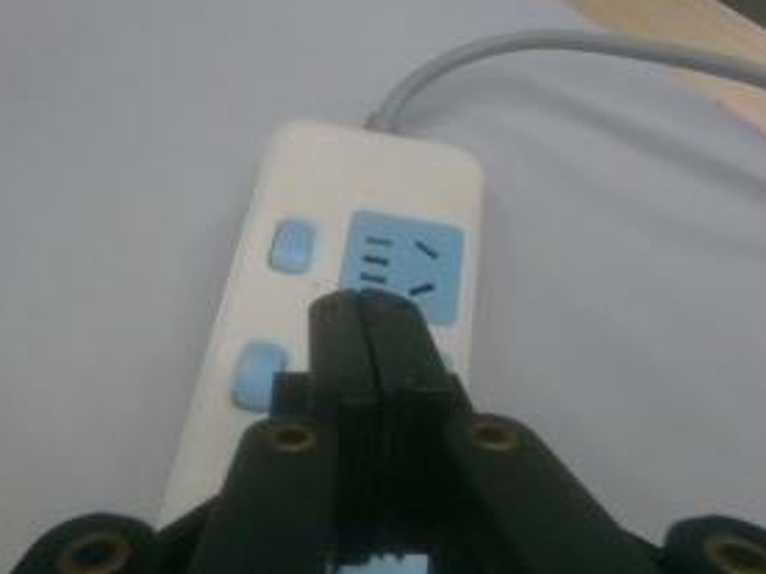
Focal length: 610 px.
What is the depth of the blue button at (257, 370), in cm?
16.1
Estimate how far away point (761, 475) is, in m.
0.185
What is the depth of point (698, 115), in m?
0.253
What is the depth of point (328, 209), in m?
0.187
